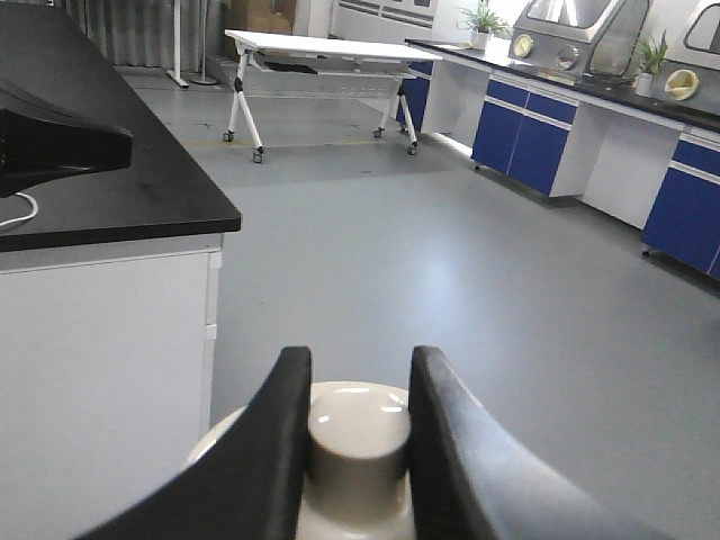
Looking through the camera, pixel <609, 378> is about 2.0 metres away.
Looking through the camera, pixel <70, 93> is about 1.5 metres away.
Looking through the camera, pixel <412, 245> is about 2.8 metres away.
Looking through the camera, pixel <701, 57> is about 2.9 metres away.
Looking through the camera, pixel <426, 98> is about 4.6 metres away.
